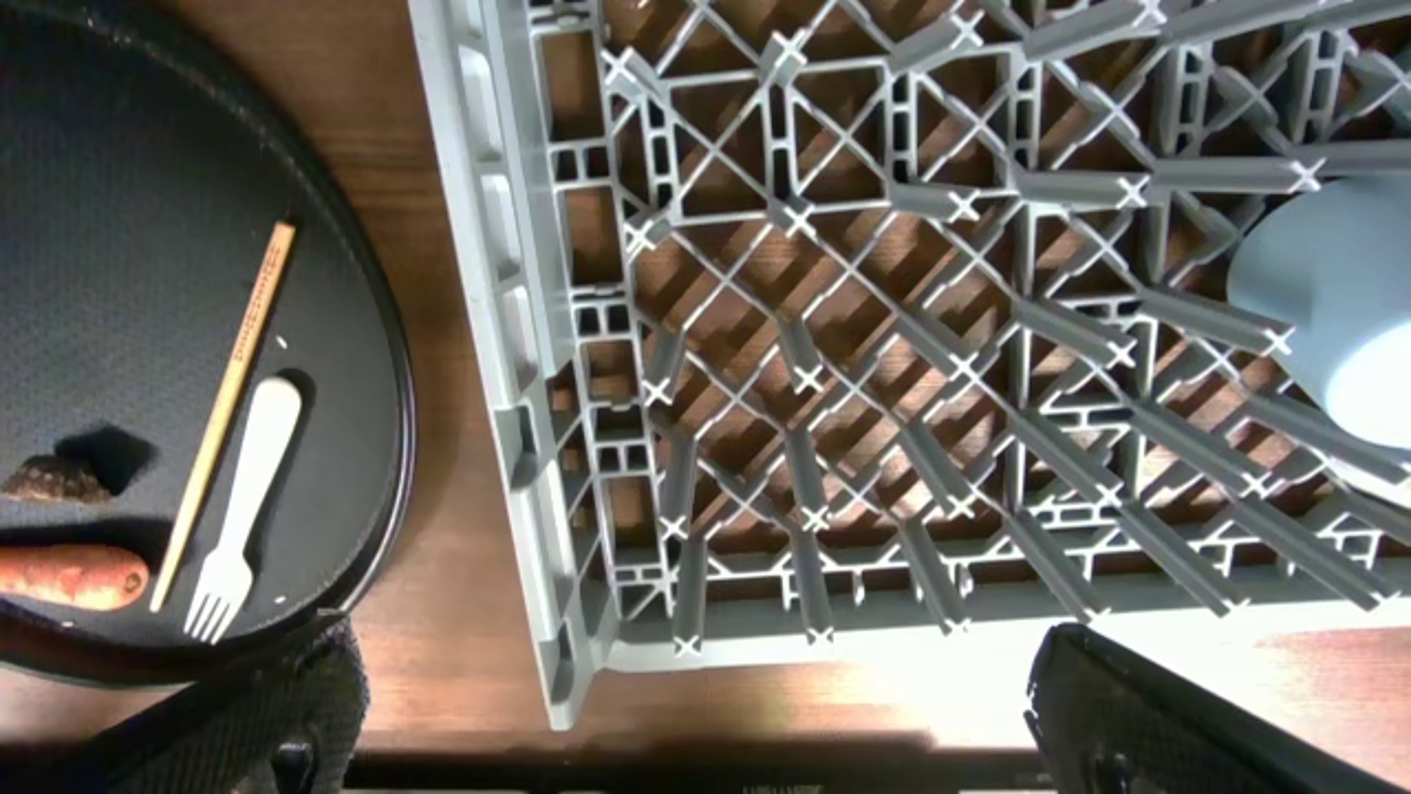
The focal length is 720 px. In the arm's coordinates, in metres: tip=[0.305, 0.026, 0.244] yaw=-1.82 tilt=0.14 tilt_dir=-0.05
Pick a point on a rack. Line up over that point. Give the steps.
Rack: pixel (885, 331)
Going straight down, the gripper lands at: (717, 315)
Error right in the picture ~ 0.078 m
Error up in the picture ~ -0.006 m
Picture right, in the arm's axes = (cos(yaw), sin(yaw)) = (cos(-1.82), sin(-1.82)) = (-0.247, -0.969)
Picture up, in the arm's axes = (-sin(yaw), cos(yaw)) = (0.969, -0.247)
Move = error right * picture right + error up * picture up = 0.078 * (-0.247, -0.969) + (-0.006) * (0.969, -0.247) = (-0.025, -0.074) m
Target = tip + move = (0.305, 0.026) + (-0.025, -0.074) = (0.280, -0.048) m
Distance to move = sqrt((-0.025)**2 + (-0.074)**2) = 0.078 m
Already lined up (within 0.02 m)? 0.078 >= 0.02, so no
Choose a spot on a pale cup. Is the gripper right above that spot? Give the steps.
Pale cup: pixel (1334, 263)
Going straight down, the gripper lands at: (717, 315)
Error right in the picture ~ 0.219 m
Error up in the picture ~ 0.033 m
Picture right, in the arm's axes = (cos(yaw), sin(yaw)) = (cos(-1.82), sin(-1.82)) = (-0.247, -0.969)
Picture up, in the arm's axes = (-sin(yaw), cos(yaw)) = (0.969, -0.247)
Move = error right * picture right + error up * picture up = 0.219 * (-0.247, -0.969) + 0.033 * (0.969, -0.247) = (-0.022, -0.220) m
Target = tip + move = (0.305, 0.026) + (-0.022, -0.220) = (0.283, -0.194) m
Distance to move = sqrt((-0.022)**2 + (-0.220)**2) = 0.221 m
Lined up (within 0.02 m)? 0.221 >= 0.02, so no
